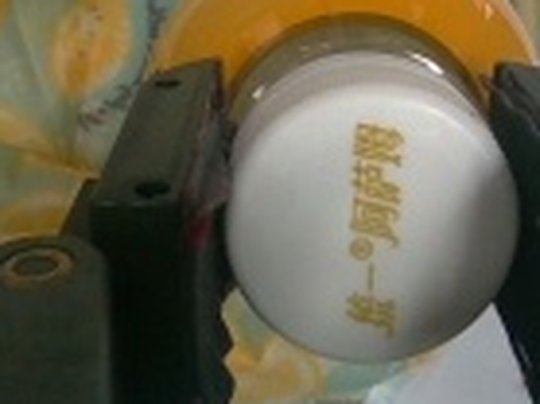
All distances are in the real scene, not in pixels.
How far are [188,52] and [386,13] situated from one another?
32 millimetres

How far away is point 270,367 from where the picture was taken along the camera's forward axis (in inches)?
8.47

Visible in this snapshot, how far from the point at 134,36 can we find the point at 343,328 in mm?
194

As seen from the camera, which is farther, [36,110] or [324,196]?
[36,110]

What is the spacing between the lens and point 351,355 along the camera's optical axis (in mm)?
94

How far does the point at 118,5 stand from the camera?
0.264 meters

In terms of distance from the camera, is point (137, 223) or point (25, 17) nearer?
point (137, 223)

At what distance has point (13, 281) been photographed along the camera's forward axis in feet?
0.240

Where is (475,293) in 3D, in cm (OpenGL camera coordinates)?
(2.2, -1.0, -9.2)

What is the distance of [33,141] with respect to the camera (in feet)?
0.914

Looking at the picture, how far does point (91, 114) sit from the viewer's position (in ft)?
0.917

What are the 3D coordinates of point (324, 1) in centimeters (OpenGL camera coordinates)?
(0.8, 2.8, -11.7)

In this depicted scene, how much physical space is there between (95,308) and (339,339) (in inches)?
1.28

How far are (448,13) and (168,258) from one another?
0.206ft

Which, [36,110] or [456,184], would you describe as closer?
[456,184]

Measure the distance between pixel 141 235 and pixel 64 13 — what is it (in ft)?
0.683

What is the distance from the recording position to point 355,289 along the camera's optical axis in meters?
0.091

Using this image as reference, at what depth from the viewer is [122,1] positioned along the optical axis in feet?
0.862

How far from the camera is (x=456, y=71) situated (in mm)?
106

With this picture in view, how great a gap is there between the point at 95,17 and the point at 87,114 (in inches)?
1.28

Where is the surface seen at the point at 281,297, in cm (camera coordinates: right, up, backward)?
(0.1, -1.0, -9.2)
